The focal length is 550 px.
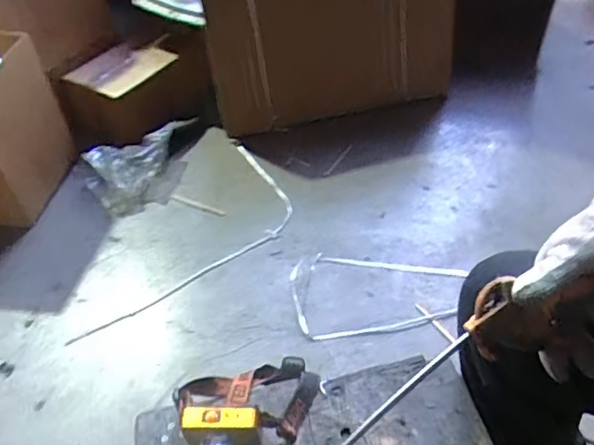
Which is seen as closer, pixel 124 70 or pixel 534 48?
pixel 124 70

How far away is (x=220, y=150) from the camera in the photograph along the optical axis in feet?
4.038

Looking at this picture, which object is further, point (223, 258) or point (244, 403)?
point (223, 258)

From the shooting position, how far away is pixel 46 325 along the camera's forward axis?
1.024m

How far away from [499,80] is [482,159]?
223mm

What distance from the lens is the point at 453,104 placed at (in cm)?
124.8

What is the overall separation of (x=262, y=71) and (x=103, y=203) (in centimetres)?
45.2

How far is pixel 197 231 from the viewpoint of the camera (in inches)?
45.43

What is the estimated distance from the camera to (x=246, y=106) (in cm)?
120.7

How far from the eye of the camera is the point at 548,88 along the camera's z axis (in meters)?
1.284

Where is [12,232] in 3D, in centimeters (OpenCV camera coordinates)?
(-68.7, 2.4, 133.9)

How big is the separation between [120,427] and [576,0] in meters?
1.392

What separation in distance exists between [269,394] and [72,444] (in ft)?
1.545

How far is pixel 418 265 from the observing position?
1.029 meters

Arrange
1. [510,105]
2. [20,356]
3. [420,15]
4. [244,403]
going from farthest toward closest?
[510,105] > [420,15] > [20,356] > [244,403]

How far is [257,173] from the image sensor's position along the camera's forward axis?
1.223 m

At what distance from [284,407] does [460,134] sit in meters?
0.818

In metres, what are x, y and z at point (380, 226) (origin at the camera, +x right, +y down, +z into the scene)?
(0.163, 0.008, 1.083)

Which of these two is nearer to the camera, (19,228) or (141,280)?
(141,280)

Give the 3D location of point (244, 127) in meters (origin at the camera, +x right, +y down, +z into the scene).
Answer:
(-0.117, -0.214, 1.243)

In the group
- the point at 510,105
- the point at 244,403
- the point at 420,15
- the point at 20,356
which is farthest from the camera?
the point at 510,105

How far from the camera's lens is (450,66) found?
121.4 centimetres

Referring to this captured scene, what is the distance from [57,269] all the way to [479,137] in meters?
0.924
